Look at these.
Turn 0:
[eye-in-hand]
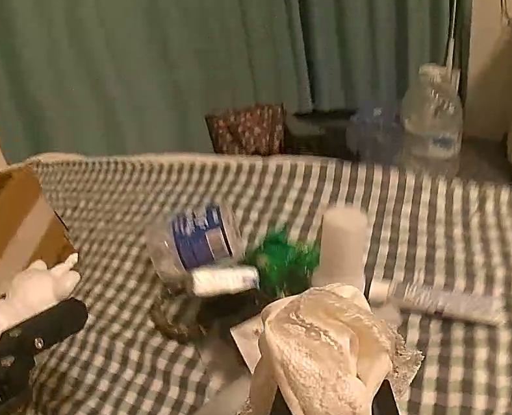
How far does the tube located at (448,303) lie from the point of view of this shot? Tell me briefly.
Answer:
28.6cm from the camera.
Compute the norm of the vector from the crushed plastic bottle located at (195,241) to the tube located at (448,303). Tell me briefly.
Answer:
Around 23.3cm, point to point.
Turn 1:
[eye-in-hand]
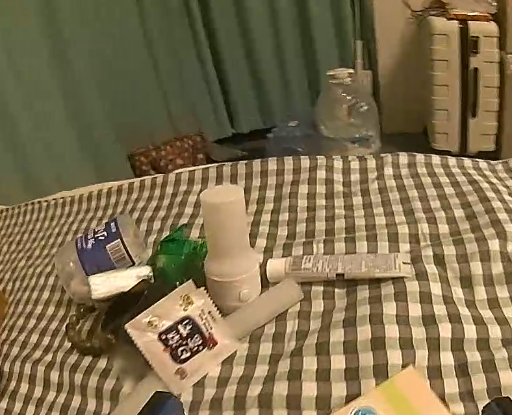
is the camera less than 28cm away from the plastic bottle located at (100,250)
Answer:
no
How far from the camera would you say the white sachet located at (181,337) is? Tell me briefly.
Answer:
The depth is 26.5cm.
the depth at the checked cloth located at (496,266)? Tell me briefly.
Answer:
Estimated at 26.7cm.
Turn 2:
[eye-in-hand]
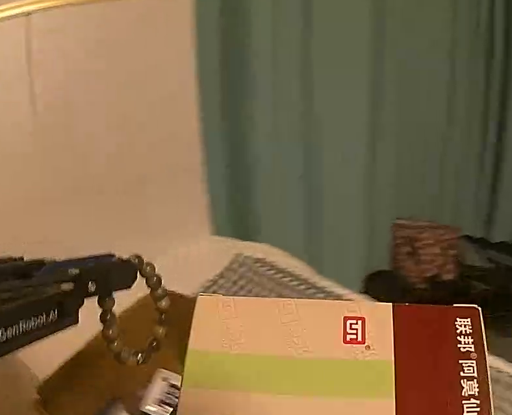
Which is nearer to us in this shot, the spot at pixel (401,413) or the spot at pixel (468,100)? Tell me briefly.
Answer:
The spot at pixel (401,413) is in front.
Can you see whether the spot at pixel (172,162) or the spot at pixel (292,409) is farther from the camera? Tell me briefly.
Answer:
The spot at pixel (172,162) is the farther one.
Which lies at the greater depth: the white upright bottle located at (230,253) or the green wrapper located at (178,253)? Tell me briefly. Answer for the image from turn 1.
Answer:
Looks like the green wrapper.
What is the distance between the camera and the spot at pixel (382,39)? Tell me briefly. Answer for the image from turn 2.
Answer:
Depth: 121.1cm.
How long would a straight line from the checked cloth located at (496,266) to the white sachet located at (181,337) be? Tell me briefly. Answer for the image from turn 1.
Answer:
Around 24.3cm, point to point.
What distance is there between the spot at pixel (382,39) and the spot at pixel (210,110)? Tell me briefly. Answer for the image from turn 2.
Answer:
roughly 65.0cm
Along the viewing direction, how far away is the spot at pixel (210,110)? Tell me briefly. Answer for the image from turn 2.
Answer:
I'd say 97.4cm.
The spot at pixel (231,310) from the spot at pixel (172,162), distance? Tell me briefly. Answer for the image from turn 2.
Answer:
About 73.6cm.
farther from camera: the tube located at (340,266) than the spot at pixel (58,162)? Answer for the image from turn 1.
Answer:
no
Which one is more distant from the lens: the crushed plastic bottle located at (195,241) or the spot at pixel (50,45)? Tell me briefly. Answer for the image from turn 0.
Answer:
The spot at pixel (50,45) is the more distant one.
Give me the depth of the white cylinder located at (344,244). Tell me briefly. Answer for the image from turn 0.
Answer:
Around 27.5cm.
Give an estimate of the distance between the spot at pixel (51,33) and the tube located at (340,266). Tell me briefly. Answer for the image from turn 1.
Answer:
They're about 132.2cm apart.
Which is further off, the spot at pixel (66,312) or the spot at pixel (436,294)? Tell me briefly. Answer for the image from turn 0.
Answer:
Farther: the spot at pixel (436,294)
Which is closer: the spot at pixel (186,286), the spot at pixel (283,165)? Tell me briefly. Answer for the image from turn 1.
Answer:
The spot at pixel (186,286) is the nearer one.
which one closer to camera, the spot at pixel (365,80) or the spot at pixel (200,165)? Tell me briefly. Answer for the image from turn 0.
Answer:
The spot at pixel (200,165) is closer.
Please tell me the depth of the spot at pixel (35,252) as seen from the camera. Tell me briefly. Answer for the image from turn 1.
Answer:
The camera is 50.3cm from the spot at pixel (35,252).
